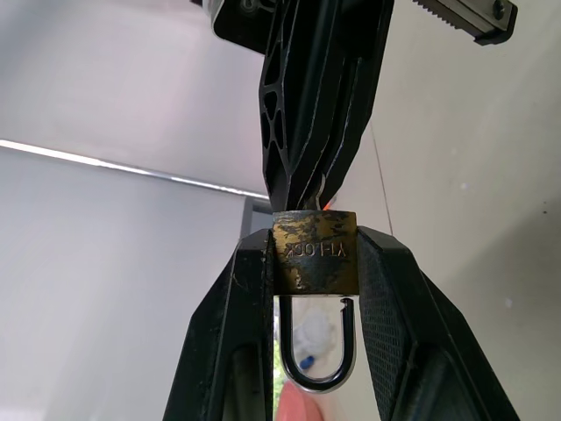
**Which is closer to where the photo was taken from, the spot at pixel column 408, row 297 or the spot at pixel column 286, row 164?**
The spot at pixel column 408, row 297.

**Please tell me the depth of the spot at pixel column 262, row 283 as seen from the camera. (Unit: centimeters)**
6.9cm.

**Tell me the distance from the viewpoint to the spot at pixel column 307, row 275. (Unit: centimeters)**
9.0cm.

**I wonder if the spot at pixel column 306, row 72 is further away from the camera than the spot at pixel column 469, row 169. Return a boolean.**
False

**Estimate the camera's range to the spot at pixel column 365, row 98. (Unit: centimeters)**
9.6cm.

